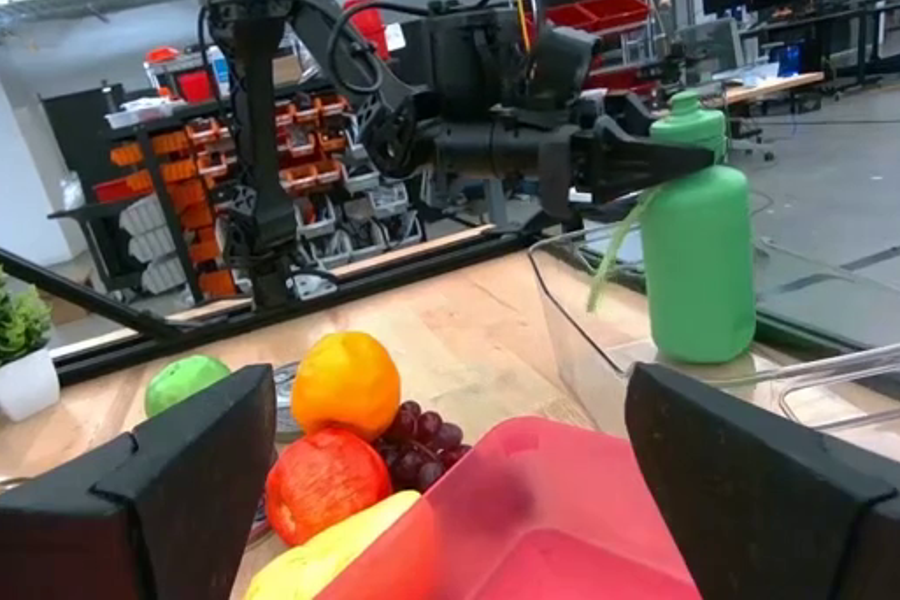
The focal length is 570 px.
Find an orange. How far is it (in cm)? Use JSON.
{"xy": [346, 383], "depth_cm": 34.5}
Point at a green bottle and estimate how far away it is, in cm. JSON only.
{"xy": [697, 246], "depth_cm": 39.4}
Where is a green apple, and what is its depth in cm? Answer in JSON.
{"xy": [190, 374], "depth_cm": 46.4}
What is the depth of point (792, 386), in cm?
37.0
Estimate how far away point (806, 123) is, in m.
4.44
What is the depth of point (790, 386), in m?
0.37
